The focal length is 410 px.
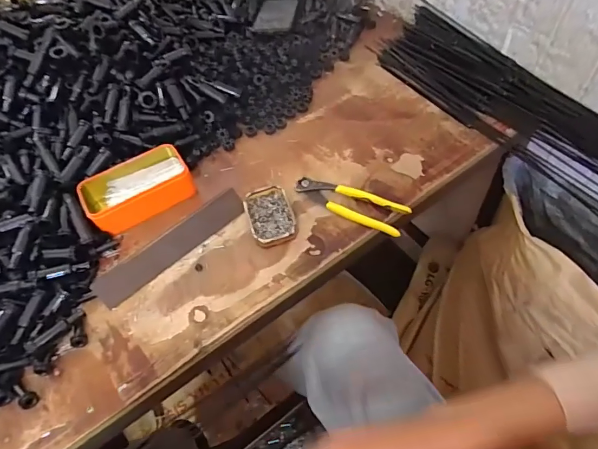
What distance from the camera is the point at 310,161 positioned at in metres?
0.618

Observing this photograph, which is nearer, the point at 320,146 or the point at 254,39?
the point at 320,146

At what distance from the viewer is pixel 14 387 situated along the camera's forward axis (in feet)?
1.548

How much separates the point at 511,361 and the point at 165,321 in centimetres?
59.1

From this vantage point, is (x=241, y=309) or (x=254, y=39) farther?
(x=254, y=39)

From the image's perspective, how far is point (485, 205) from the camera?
0.839m

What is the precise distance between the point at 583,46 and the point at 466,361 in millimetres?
599

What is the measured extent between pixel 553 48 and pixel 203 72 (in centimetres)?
53.9

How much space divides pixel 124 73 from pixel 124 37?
0.065 metres

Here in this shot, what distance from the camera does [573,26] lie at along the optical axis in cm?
53.6

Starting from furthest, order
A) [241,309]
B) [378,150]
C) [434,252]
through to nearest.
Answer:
[434,252] → [378,150] → [241,309]

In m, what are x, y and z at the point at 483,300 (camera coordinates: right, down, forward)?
(0.343, 0.140, 0.737)

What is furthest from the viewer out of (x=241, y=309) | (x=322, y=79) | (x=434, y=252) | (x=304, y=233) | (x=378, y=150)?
(x=434, y=252)

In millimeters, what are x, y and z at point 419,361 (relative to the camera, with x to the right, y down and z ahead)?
(290, 327, 959)

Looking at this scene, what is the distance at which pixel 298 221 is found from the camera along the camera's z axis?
567 mm

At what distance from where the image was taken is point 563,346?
1.958 ft

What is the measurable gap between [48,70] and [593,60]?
0.808m

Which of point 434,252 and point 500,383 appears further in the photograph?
point 434,252

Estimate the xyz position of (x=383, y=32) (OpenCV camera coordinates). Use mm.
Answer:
(158, -358, 751)

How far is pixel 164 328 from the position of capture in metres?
0.506

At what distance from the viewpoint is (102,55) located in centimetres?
64.3

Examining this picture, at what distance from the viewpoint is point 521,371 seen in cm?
68.9

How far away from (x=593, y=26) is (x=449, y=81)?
20.1cm
